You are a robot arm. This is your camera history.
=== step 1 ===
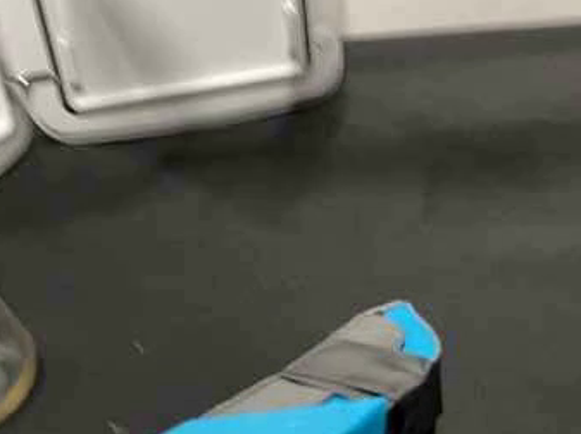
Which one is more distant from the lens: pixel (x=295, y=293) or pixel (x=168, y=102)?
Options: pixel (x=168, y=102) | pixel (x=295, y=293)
pixel (x=168, y=102)
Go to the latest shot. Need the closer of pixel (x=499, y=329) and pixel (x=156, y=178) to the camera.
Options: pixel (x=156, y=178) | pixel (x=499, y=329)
pixel (x=499, y=329)
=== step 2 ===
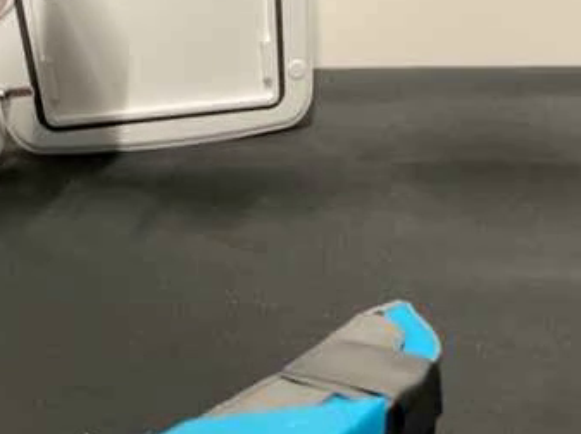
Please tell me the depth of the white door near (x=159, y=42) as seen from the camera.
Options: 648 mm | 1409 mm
648 mm
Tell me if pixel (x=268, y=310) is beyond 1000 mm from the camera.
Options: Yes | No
No
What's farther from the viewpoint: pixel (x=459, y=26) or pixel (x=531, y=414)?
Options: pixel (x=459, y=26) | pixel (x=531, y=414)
pixel (x=459, y=26)
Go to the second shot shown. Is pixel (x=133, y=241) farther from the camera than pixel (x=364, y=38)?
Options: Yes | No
No
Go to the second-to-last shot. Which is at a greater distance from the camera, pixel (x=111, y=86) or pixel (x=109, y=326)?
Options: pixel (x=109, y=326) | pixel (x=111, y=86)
pixel (x=111, y=86)
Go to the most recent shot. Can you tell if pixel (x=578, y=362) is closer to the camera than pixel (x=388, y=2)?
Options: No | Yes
Yes
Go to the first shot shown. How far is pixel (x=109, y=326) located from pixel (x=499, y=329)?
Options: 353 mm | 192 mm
192 mm
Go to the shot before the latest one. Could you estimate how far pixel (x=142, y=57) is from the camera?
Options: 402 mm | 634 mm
634 mm
